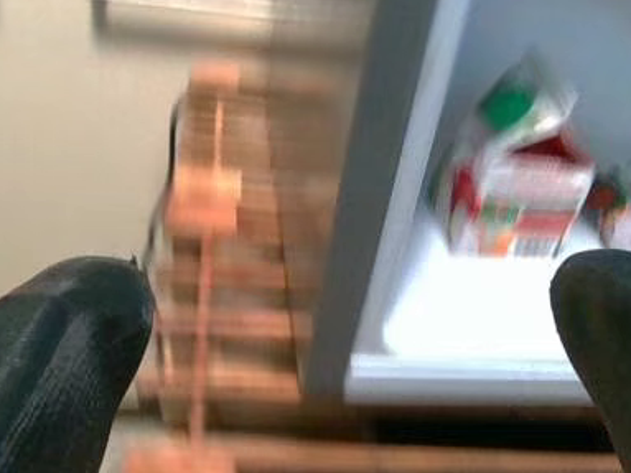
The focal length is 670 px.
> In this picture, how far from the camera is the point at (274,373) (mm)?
365 mm, roughly.
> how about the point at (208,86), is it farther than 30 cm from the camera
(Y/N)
Y
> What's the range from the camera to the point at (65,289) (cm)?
That's 8.0 cm.
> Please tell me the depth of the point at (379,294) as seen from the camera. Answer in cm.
I'd say 29.7 cm.
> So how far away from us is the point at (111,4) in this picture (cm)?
The camera is 60.0 cm from the point at (111,4).
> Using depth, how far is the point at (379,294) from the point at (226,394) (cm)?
Best guess: 10.1 cm.
